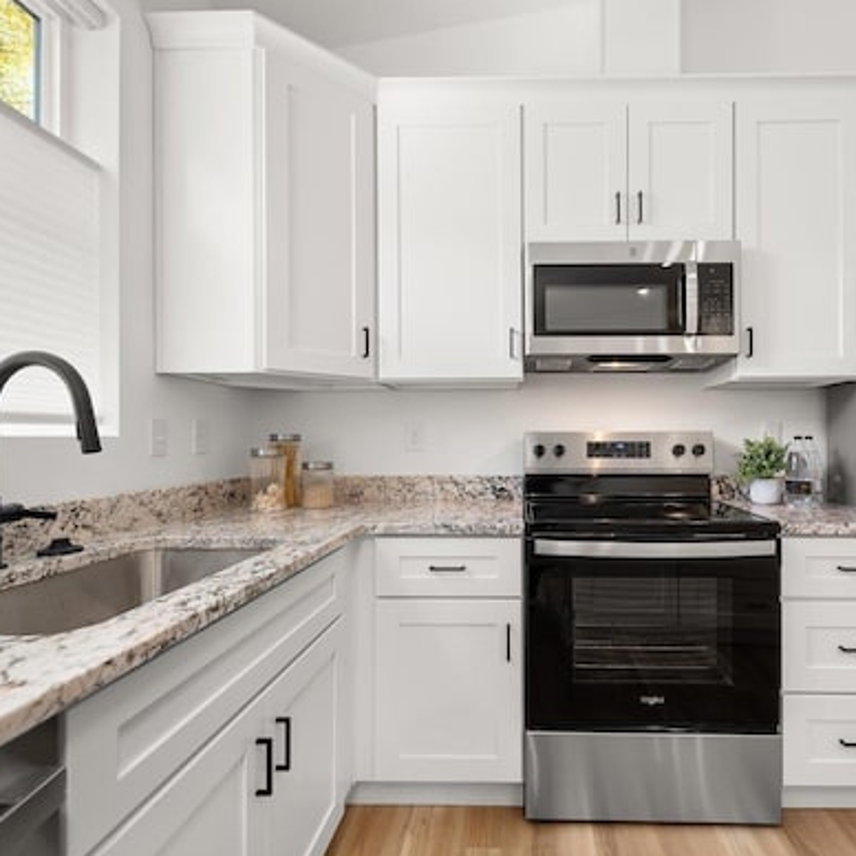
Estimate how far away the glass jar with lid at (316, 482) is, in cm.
245.7
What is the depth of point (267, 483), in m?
2.469
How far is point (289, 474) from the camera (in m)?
2.508
